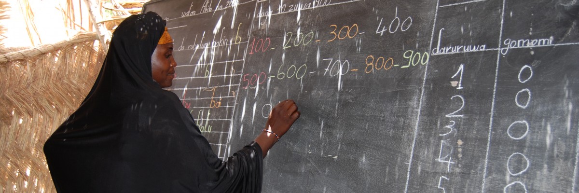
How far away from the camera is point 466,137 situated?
6.40 feet

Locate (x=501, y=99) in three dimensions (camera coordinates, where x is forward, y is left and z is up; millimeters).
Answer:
(1892, -822, -12)

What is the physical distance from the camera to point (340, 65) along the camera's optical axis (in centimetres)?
247

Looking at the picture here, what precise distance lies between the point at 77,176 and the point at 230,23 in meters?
1.50

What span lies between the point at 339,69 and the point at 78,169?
1313 millimetres

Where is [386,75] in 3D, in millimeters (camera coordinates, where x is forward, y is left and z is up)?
(2281, -452, 96)

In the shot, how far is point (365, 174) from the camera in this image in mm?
2238

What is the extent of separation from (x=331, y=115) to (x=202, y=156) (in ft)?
2.26

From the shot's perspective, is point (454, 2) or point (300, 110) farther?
point (300, 110)

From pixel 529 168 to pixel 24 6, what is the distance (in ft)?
14.6

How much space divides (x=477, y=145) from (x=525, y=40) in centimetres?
45

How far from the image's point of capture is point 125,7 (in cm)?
496

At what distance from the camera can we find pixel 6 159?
3893mm

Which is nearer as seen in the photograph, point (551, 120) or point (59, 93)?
point (551, 120)

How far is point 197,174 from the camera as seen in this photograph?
211 cm

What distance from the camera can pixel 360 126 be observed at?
2.32 m

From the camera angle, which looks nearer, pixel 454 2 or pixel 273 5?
pixel 454 2

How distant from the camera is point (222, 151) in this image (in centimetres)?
298

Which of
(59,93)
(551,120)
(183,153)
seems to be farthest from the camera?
(59,93)

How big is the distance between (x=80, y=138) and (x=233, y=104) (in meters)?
1.01

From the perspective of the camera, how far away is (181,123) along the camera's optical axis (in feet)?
6.91

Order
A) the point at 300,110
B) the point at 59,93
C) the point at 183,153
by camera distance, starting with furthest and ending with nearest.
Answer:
the point at 59,93
the point at 300,110
the point at 183,153

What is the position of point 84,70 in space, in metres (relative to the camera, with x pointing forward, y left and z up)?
(4.22, 1.77, 0.23)
